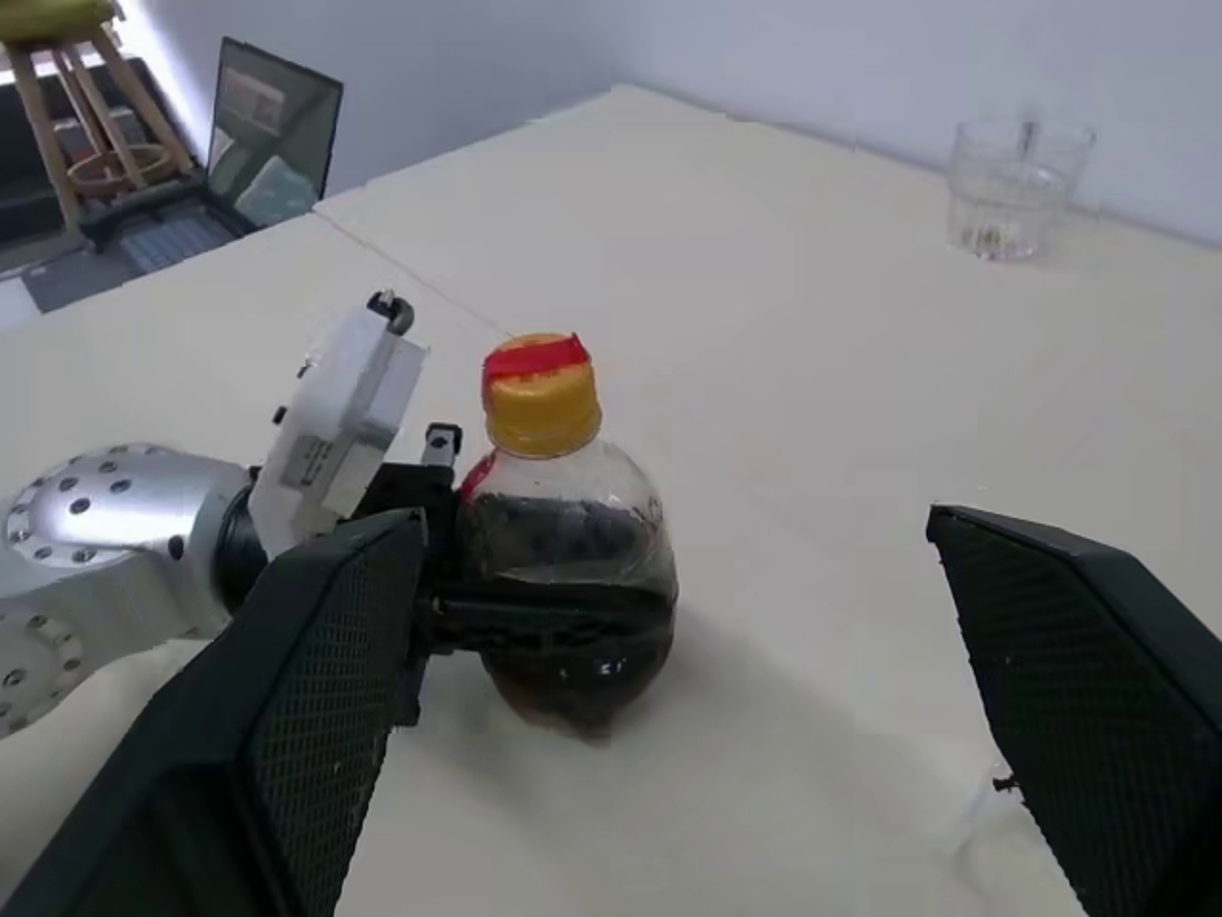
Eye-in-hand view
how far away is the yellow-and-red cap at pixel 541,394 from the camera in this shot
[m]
Approx. 0.194 metres.
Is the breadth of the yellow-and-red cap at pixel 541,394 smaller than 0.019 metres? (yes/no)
No.
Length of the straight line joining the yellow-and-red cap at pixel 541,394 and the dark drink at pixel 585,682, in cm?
Approx. 9.9 centimetres.
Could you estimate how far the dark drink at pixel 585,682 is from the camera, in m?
Approx. 0.239 metres.
